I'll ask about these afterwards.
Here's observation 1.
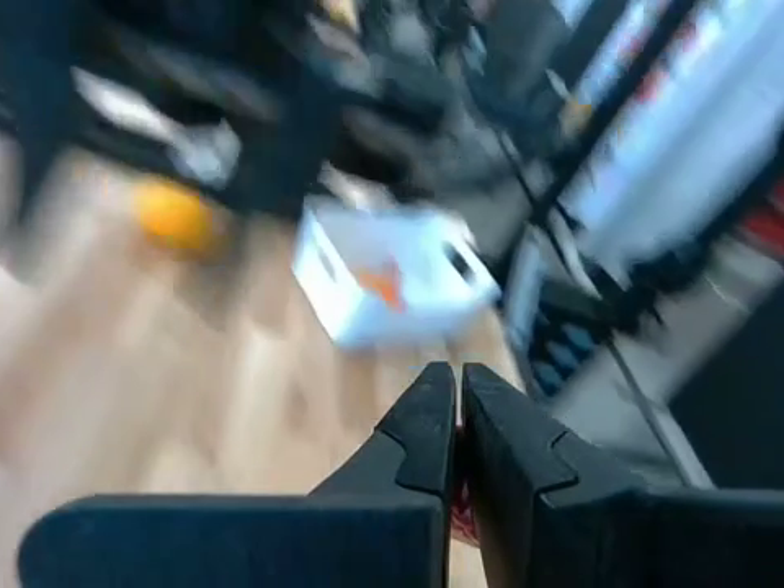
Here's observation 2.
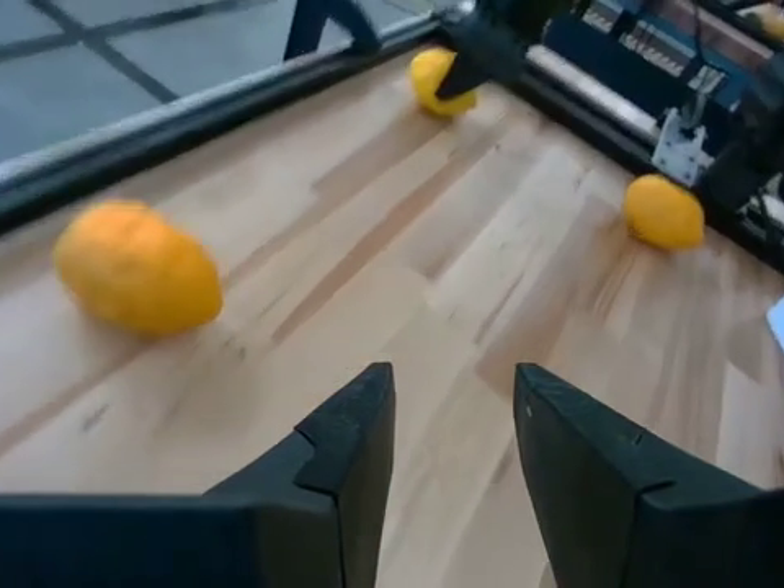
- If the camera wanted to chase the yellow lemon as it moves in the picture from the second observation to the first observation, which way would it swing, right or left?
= left
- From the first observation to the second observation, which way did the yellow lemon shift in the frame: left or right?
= right
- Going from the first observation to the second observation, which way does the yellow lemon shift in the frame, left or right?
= right
